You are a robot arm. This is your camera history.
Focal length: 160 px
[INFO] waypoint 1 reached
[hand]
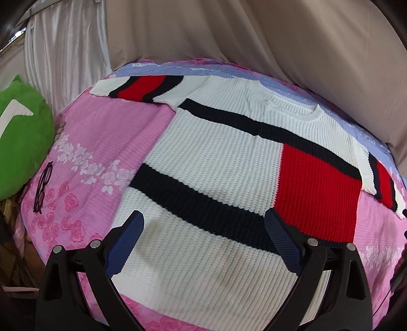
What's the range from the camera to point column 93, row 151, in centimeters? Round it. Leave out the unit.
28
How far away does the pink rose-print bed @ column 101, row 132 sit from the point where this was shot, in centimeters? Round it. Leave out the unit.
31
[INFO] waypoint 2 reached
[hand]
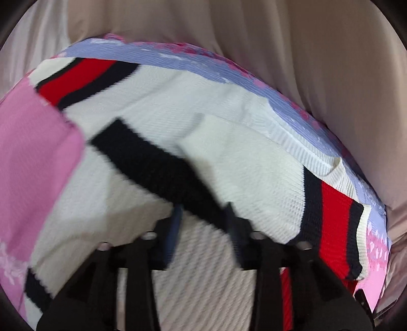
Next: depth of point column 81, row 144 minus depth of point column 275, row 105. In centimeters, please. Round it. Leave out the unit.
-18
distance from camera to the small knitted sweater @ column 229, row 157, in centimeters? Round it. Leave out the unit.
18
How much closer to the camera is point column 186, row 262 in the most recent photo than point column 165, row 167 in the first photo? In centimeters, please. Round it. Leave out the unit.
12
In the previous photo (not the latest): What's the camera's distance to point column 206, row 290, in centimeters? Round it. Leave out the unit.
15
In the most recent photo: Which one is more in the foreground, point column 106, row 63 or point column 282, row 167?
point column 282, row 167
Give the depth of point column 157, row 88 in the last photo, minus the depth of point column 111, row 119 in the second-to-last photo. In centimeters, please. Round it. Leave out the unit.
-11
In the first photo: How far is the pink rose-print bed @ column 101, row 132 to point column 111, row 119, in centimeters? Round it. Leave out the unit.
5
